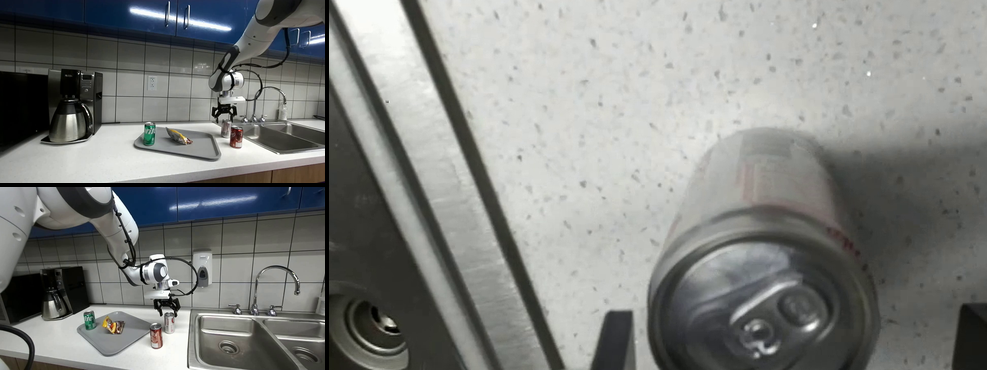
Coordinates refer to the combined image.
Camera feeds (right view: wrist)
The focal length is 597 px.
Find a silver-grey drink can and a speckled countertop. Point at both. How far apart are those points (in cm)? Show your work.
Silver-grey drink can: at (762, 282), depth: about 13.6 cm
Speckled countertop: at (579, 123), depth: about 23.1 cm
Offset in the image plane: about 8.2 cm
Depth offset = 23.1 - 13.6 = 9.5 cm
Total distance = sqrt(offset in the image plane^2 + depth offset^2) = sqrt(8.2^2 + 9.5^2) = 12.5 cm
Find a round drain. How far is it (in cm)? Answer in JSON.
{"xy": [350, 348], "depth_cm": 49.5}
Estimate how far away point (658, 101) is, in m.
0.22
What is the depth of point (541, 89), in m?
0.23
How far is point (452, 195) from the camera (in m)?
0.25
